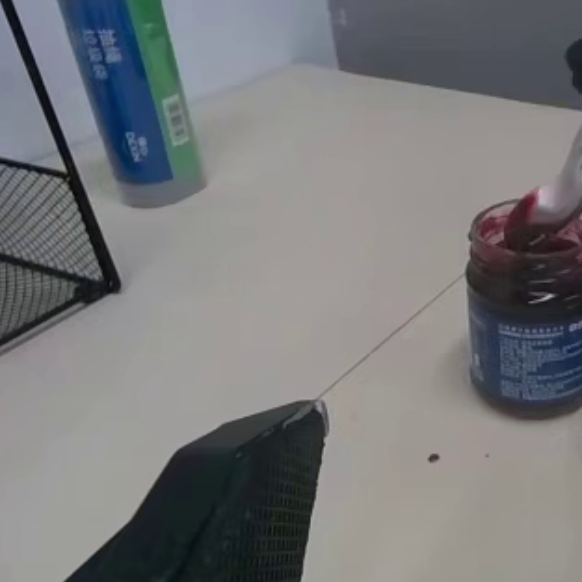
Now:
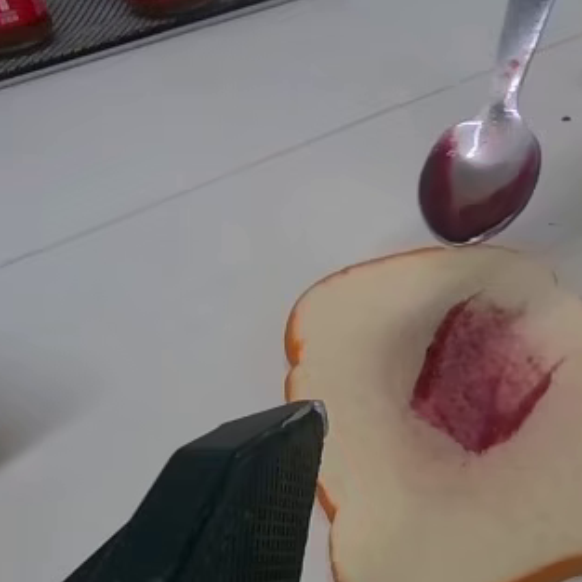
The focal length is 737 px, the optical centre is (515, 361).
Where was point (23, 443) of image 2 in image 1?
out of view
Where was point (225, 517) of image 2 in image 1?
on the gripper
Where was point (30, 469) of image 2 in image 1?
out of view
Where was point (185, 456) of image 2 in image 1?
on the gripper
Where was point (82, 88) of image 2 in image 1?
out of view
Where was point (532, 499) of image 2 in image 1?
out of view
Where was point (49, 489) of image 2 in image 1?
out of view
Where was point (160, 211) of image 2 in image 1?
out of view
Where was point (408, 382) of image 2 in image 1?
out of view
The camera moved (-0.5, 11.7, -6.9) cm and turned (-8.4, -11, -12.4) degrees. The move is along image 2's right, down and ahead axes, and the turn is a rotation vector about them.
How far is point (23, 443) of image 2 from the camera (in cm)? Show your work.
Match in image 1: out of view, so can't triangulate
Depth: about 21.8 cm
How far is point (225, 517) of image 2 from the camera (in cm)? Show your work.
Match in image 1: it moves with the camera, so can't triangulate
Depth: about 6.9 cm
